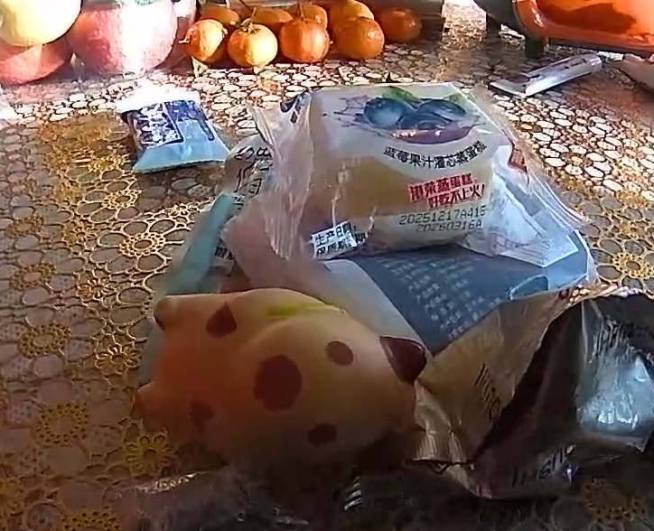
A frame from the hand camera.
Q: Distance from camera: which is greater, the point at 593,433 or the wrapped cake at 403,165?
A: the wrapped cake at 403,165
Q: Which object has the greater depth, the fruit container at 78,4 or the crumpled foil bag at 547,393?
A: the fruit container
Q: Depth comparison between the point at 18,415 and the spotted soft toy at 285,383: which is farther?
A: the point at 18,415
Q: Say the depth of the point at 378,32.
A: approximately 19.1 inches
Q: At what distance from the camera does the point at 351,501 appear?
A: approximately 6.6 inches
